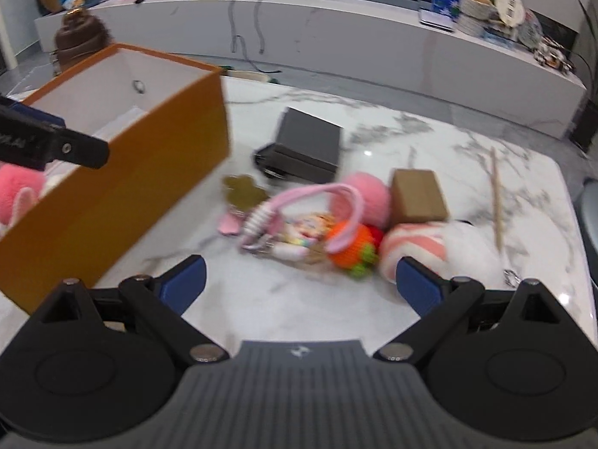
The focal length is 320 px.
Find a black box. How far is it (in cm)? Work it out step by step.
Pixel: (307, 145)
Edges: (276, 137), (338, 160)
Apparent size = sqrt((338 - 276)^2 + (160 - 137)^2) = 66 px
True size ≈ 7.0 cm
Distance from the camera = focal length * true size / apparent size = 320 * 7.0 / 66 = 33.9 cm
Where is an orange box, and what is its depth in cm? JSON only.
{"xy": [105, 190], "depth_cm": 23.6}
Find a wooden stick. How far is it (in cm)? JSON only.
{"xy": [496, 194], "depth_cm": 35.7}
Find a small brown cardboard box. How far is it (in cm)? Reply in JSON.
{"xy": [419, 194], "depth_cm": 27.6}
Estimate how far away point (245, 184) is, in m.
0.342
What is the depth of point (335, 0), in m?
1.265
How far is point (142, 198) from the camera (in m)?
0.281
